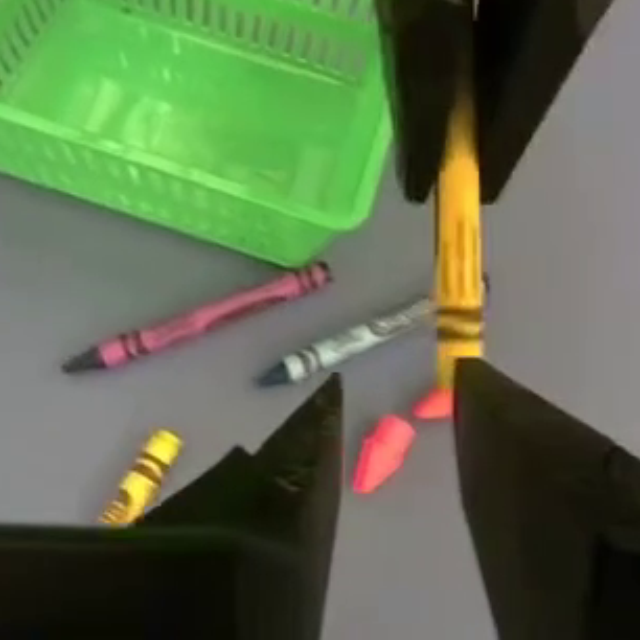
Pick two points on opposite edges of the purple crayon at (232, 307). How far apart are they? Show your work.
Real size ≈ 9.2 cm
Edges: (63, 371), (330, 271)
Size in the image = √((330 - 63)² + (371 - 271)²) = 285 px
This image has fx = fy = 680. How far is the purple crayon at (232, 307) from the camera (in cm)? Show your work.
Distance = focal length × real size / size in the image = 680 × 9.2 / 285 = 22.0 cm
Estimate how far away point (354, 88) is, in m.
0.28
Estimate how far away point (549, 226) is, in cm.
26.5
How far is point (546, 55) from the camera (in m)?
0.11
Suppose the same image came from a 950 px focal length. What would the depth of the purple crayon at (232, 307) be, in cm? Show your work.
Distance = focal length × real size / size in the image = 950 × 9.2 / 285 = 30.7 cm
